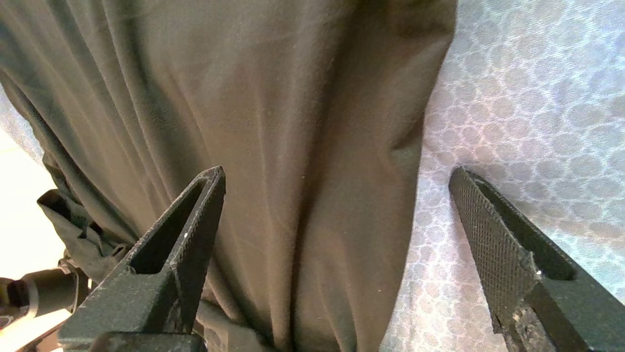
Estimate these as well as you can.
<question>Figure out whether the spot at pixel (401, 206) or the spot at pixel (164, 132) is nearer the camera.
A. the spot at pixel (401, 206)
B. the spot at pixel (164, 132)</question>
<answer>A</answer>
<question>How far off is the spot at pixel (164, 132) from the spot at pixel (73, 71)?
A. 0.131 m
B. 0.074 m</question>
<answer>A</answer>
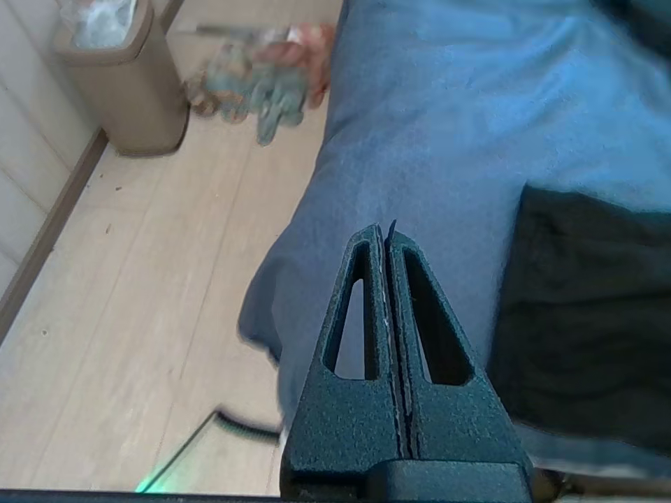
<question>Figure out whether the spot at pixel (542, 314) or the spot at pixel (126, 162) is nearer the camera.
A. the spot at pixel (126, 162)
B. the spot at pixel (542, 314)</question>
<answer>B</answer>
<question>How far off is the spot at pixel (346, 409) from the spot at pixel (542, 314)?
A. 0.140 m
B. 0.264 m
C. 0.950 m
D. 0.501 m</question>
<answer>B</answer>
